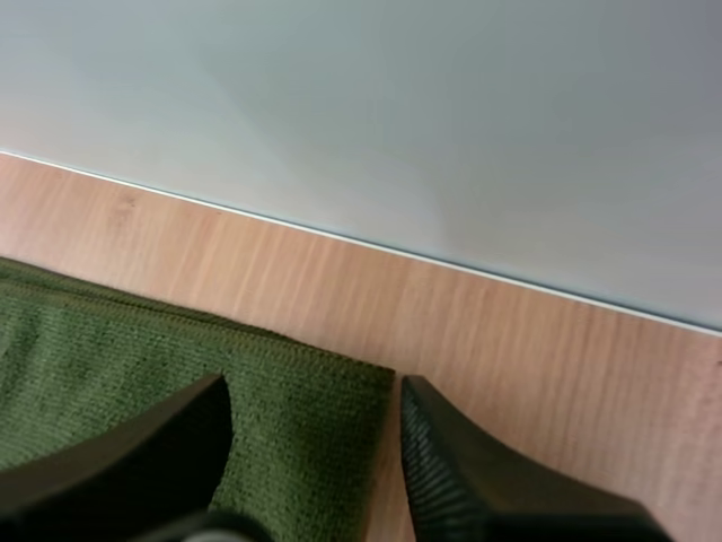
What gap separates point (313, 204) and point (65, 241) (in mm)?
125

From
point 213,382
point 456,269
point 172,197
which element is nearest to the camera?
point 213,382

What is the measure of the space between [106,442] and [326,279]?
85mm

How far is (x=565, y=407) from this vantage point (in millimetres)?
124

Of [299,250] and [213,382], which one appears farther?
[299,250]

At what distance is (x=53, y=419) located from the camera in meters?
0.164

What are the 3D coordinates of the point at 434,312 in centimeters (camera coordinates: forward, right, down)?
(14.1, 2.2, 1.2)

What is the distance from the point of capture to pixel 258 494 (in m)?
0.136

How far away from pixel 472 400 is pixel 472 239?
48mm

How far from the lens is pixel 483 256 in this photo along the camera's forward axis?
13.5 centimetres

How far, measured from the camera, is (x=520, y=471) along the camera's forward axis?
7.2cm

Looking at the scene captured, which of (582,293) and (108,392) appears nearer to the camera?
(582,293)

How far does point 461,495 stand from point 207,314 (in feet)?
0.397

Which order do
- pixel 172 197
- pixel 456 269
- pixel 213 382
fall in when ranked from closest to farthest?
pixel 213 382
pixel 456 269
pixel 172 197

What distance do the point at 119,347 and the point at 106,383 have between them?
14mm

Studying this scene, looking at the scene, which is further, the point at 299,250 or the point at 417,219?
the point at 299,250

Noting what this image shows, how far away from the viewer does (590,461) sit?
0.119 m

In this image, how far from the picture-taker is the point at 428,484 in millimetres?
92

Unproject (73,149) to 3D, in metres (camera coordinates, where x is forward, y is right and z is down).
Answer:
(0.179, -0.121, -0.052)

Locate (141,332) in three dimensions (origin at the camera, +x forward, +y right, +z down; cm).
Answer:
(16.3, -8.4, 2.2)

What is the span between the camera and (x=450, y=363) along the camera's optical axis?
136 mm

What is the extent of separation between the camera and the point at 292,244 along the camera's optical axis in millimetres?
162

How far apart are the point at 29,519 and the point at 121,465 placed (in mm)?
19
